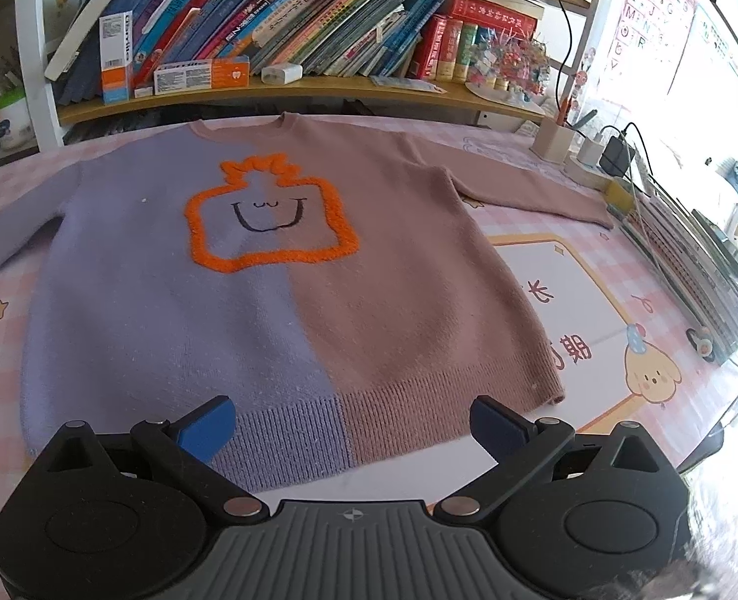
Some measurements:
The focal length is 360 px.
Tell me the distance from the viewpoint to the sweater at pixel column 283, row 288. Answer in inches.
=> 9.8 inches
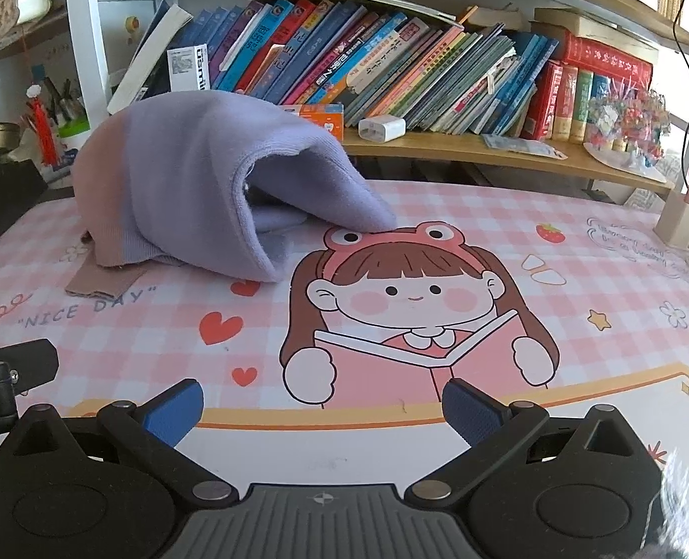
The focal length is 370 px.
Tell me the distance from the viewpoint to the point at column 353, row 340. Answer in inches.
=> 10.2 inches
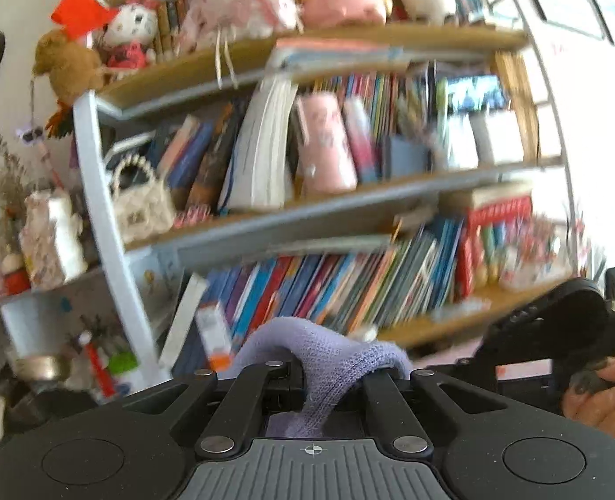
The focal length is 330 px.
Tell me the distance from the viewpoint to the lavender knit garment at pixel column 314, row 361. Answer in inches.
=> 4.1 inches
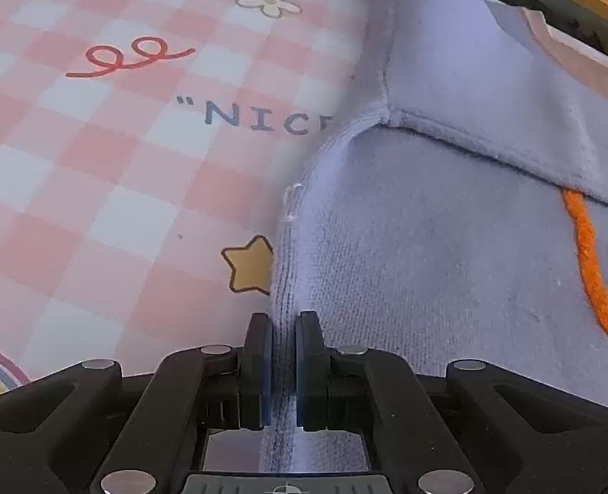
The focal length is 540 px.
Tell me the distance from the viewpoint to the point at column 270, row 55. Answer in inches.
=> 10.5 inches
